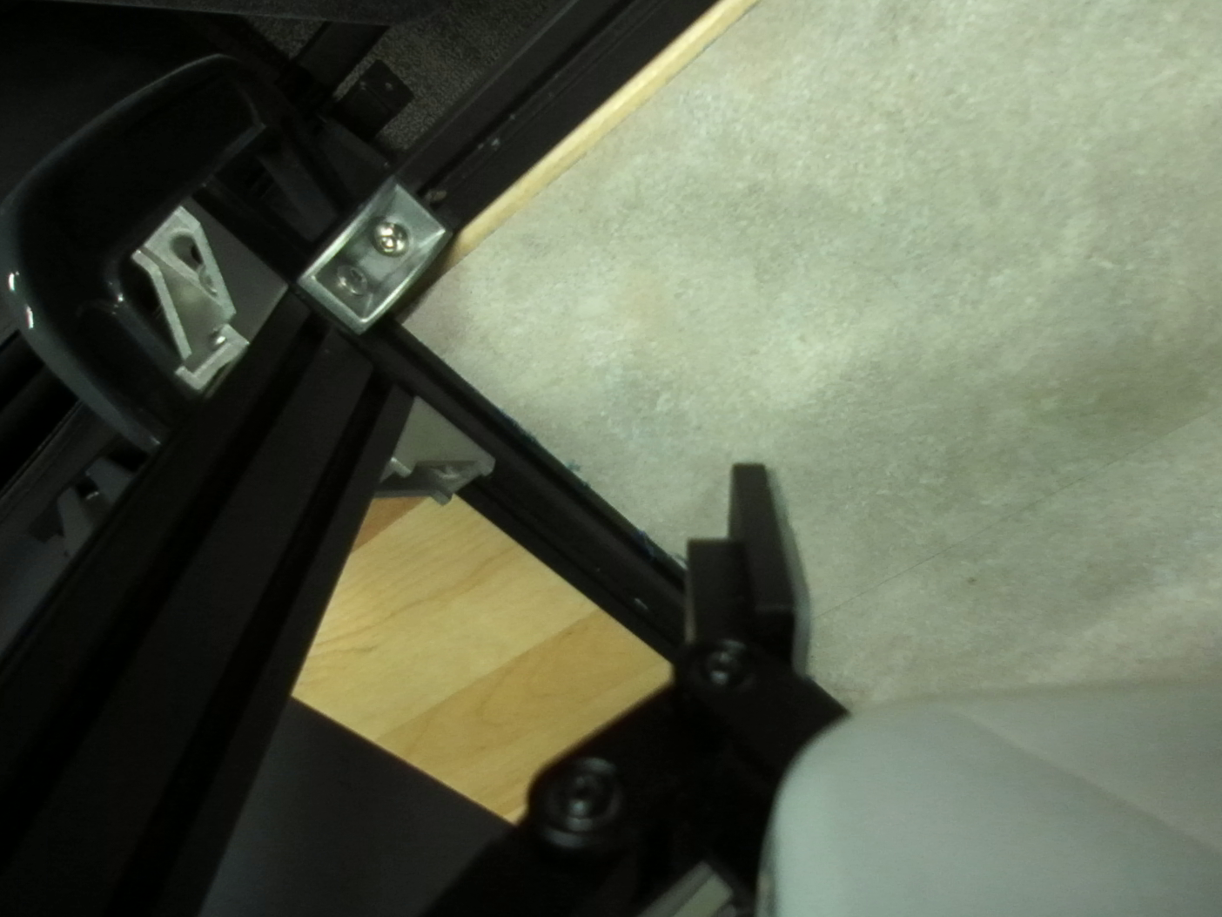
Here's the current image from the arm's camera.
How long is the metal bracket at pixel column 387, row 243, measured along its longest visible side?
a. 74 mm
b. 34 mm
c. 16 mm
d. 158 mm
b.
